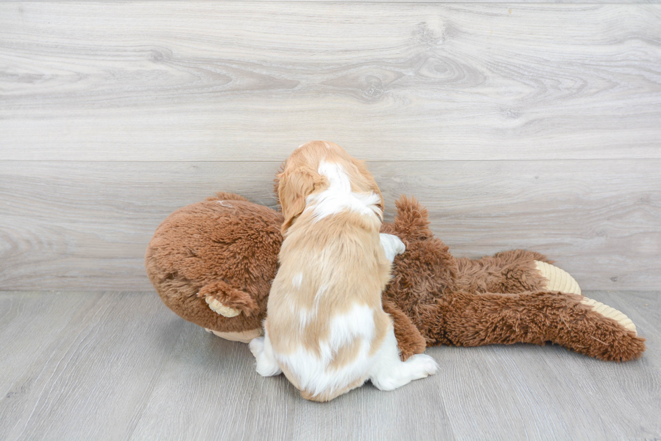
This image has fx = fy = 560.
camera depth of the brown plush toy: 701 mm
the brown plush toy major axis length: 586 mm
camera-to-apricot and white puppy seen at column 333, row 283 distance: 573 mm
estimated width of the apricot and white puppy seen at column 333, row 283: 123 mm
the brown plush toy seen at column 418, row 290 to the apricot and white puppy seen at column 333, row 283 straight line: 169 mm
